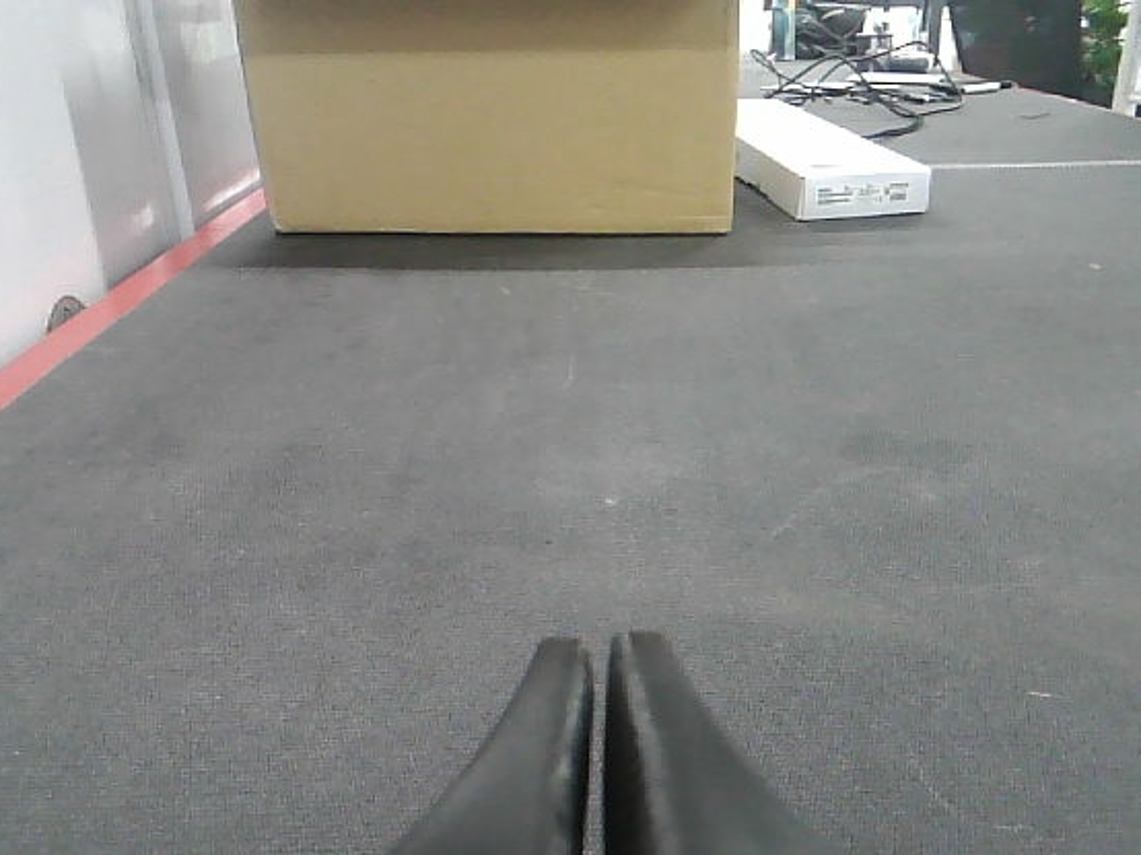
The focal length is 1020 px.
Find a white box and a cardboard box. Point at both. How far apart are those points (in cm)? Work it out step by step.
White box: pixel (818, 169), depth ≈ 103.1 cm
Cardboard box: pixel (406, 114), depth ≈ 92.9 cm
Difference across the image ≈ 39.5 cm
Depth difference = 103.1 - 92.9 = 10.2 cm
Total distance = sqrt(difference across the image^2 + depth difference^2) = sqrt(39.5^2 + 10.2^2) = 40.8 cm
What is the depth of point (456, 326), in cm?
74.5
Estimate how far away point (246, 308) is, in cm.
78.7
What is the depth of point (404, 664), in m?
0.384
